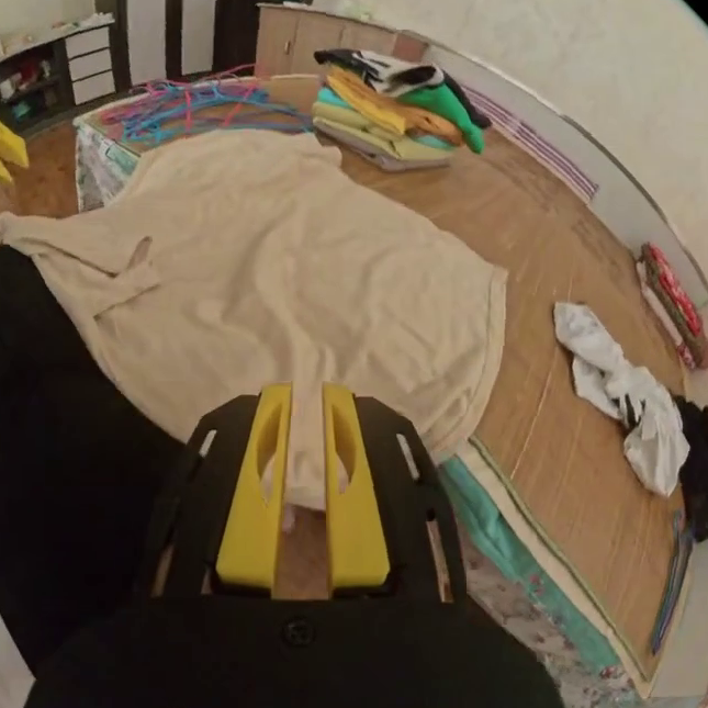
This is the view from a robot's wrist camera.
Query: What is the depth value of point (409, 217) (metres)? Leave out the unit.
Result: 0.495
Query: Straight-line distance, point (470, 534) to point (409, 217) (metres)? Leave out the unit.
Result: 0.470
Query: What distance separates point (163, 345) from the camera (metres)? Leave out the unit.
Result: 0.245
Query: Camera distance of point (469, 384) (metres)? Leave out the unit.
Result: 0.347
Query: Tell me if point (470, 534) is nearer to the camera than 0.5 m.
Result: Yes.
